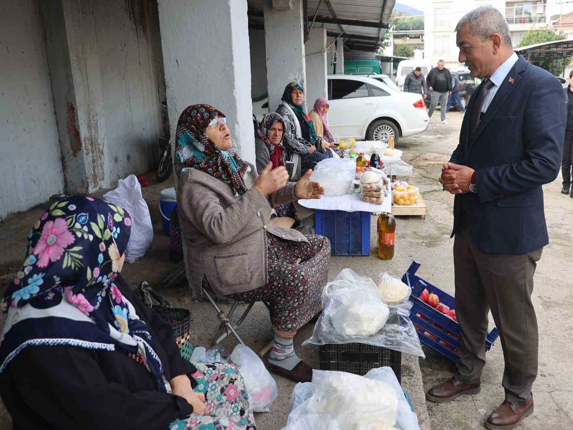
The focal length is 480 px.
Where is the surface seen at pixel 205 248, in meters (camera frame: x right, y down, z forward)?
(-0.44, 0.18, 2.60)

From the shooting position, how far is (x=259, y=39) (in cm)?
1351

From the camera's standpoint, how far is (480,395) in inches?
108

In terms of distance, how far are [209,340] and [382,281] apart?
116 centimetres

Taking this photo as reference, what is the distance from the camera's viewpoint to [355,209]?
4.13 meters

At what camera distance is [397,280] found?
291cm

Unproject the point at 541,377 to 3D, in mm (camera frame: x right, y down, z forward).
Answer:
(1569, 998, 2907)

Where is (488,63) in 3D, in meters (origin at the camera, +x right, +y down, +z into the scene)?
(0.95, -0.72, 2.23)

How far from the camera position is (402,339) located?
2.47 metres

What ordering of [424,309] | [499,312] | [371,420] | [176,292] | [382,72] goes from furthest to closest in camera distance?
[382,72] → [176,292] → [424,309] → [499,312] → [371,420]

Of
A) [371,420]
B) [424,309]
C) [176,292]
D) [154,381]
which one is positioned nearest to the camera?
[154,381]

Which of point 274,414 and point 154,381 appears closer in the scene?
point 154,381

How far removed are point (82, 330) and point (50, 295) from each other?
0.44 ft

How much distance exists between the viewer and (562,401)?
2684 mm

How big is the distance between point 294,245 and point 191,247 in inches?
26.5

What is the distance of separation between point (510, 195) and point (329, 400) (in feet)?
4.10

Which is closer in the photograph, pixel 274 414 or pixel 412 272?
pixel 274 414

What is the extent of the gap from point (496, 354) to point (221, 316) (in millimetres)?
1815

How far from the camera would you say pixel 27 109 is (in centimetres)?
586

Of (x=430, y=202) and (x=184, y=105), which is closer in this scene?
(x=184, y=105)

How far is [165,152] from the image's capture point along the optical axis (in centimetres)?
779

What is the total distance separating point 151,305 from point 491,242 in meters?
1.81

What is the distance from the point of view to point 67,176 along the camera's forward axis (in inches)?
260
